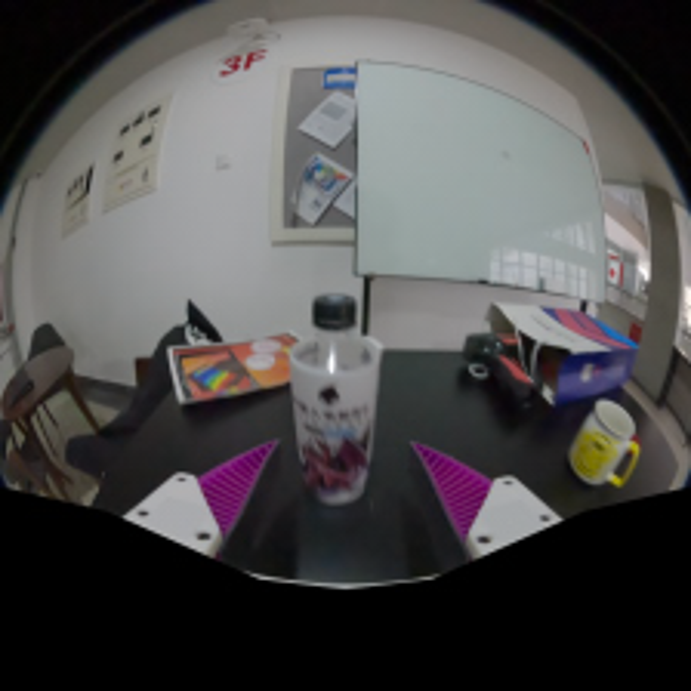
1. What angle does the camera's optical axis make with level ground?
23°
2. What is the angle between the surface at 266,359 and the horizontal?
1°
